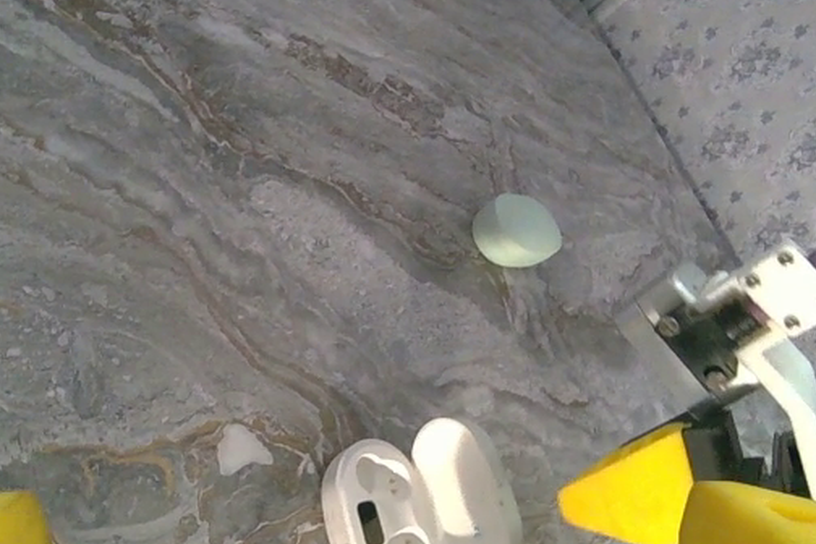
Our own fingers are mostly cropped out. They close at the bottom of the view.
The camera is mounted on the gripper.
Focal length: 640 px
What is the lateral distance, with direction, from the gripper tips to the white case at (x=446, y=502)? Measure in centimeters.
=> right 3.4
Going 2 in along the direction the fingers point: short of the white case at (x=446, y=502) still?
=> Yes.
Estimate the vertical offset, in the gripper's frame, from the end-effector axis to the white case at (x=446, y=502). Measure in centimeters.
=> down 11.2
